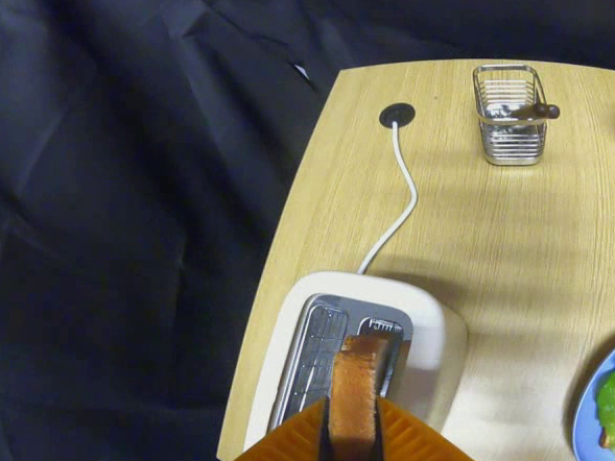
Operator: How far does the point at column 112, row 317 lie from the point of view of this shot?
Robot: 55.5 centimeters
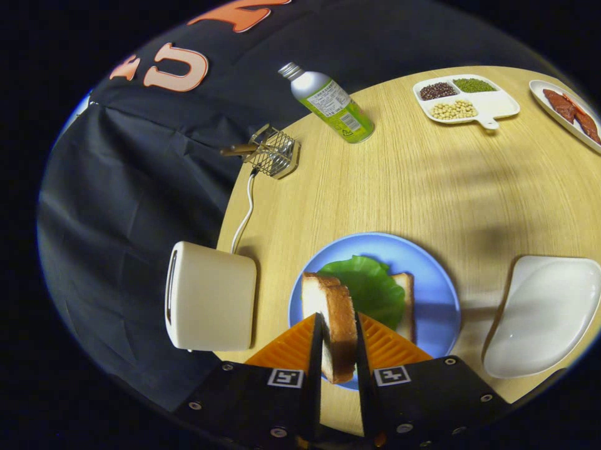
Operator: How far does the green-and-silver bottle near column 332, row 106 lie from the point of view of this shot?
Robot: 25.0 centimeters
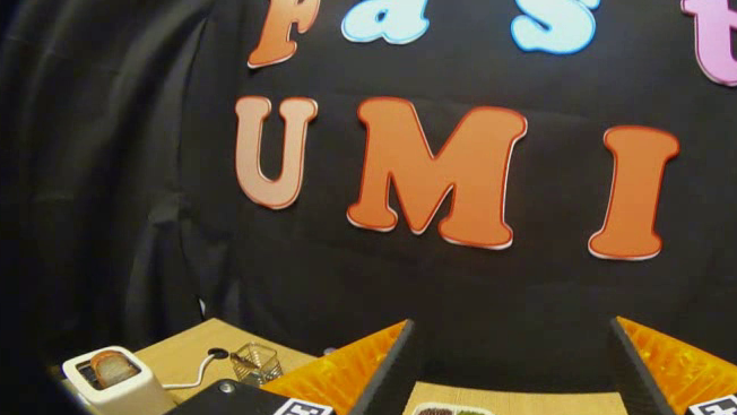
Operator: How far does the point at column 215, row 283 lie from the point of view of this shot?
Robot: 117.6 centimeters
